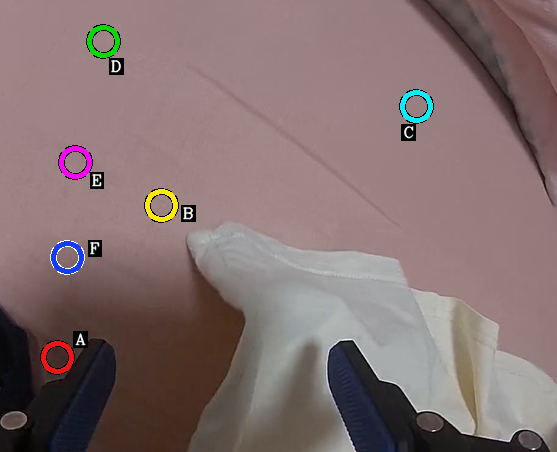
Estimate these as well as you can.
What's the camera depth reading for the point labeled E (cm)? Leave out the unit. 15.2
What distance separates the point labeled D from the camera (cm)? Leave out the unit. 17.0
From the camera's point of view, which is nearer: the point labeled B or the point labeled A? point labeled A
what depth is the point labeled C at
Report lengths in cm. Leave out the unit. 29.7
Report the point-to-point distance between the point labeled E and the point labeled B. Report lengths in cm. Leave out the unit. 4.6
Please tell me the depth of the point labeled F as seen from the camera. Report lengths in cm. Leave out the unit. 14.2
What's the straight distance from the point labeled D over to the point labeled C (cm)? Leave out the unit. 24.6
